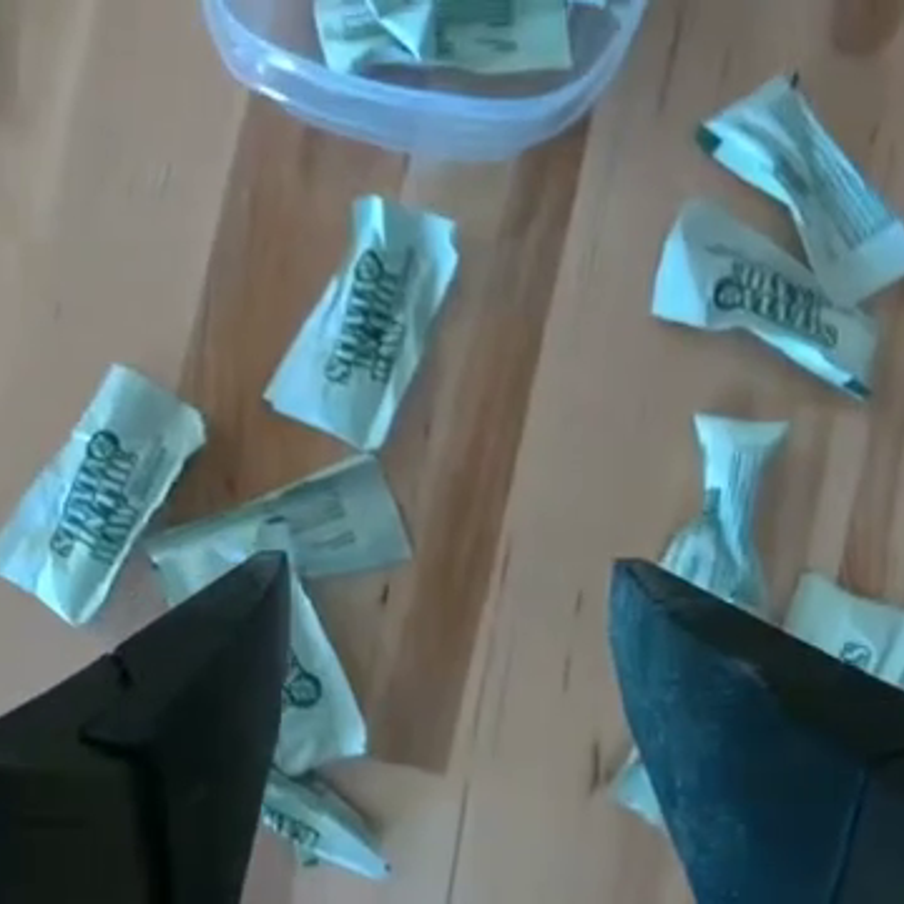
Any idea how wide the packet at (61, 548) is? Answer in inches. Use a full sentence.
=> To grasp the packet at (61, 548), the gripper must open about 1.1 in.
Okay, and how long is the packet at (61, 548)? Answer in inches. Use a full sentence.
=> From one end to the other, the packet at (61, 548) is roughly 2.3 in.
